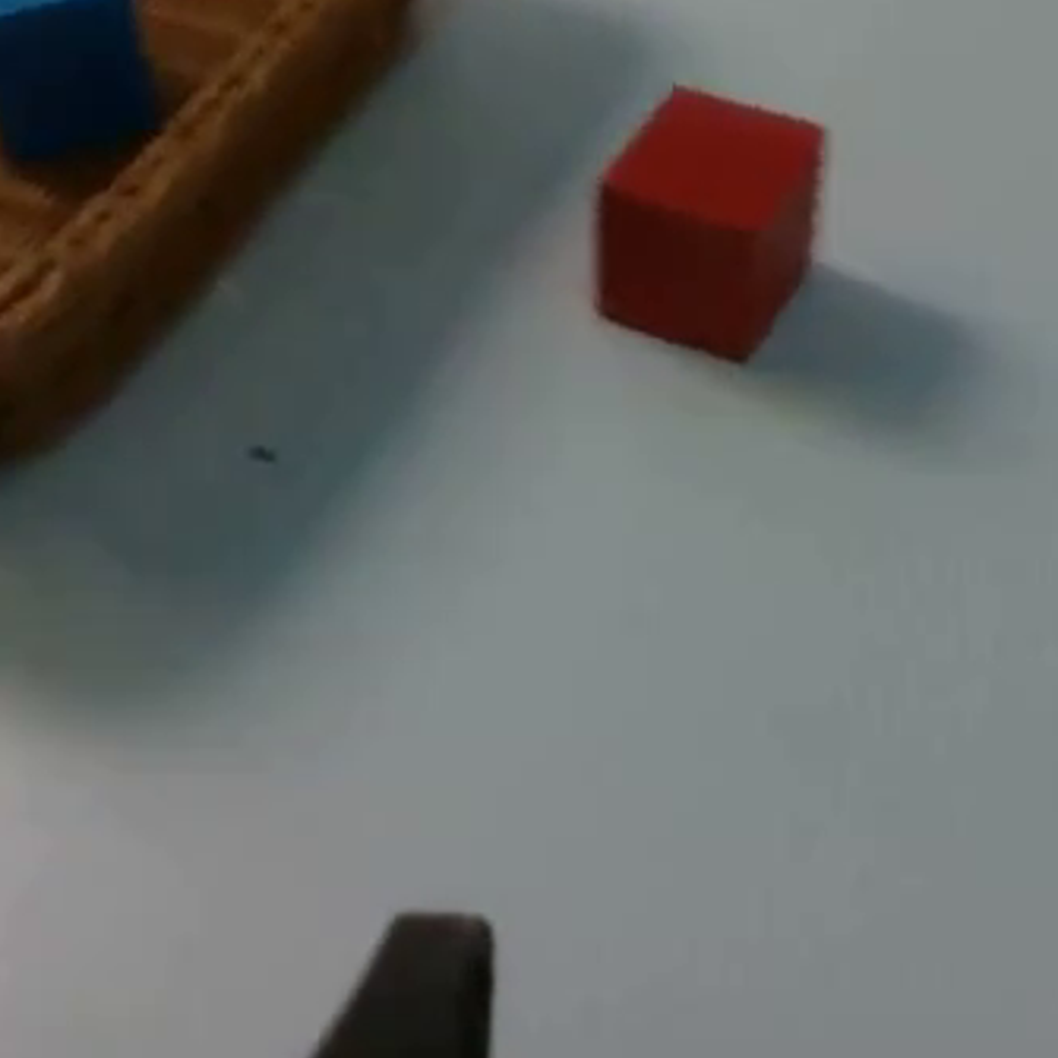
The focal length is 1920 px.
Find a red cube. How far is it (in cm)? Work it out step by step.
Location: (705, 216)
Edges: (672, 342), (738, 101)
Size in pixels = √((738 − 672)² + (342 − 101)²) = 250 px
Actual size ≈ 7.0 cm
Depth = focal length × actual size ÷ size in pixels = 1920 × 7.0 ÷ 250 = 53.8 cm
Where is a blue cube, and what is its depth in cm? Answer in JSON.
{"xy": [52, 23], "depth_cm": 58.0}
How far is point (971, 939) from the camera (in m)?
0.429
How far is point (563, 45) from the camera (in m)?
0.660
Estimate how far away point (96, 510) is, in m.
0.529
